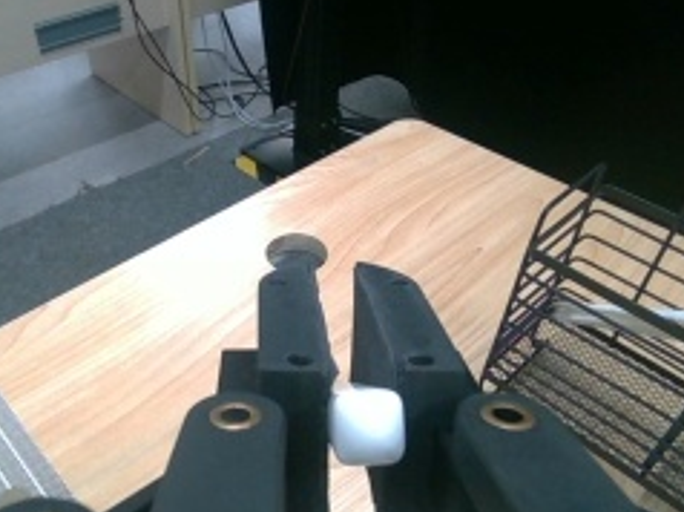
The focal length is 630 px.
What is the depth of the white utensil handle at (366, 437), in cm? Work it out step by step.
True span ≈ 1.0 cm
Opposite edges: (366, 386), (366, 467)
Apparent span = 467 − 386 = 81 px
Depth = focal length × true span ÷ apparent span = 630 × 1.0 ÷ 81 = 7.8 cm
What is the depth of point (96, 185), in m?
1.64
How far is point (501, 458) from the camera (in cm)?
6.4
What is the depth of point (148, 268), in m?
0.49
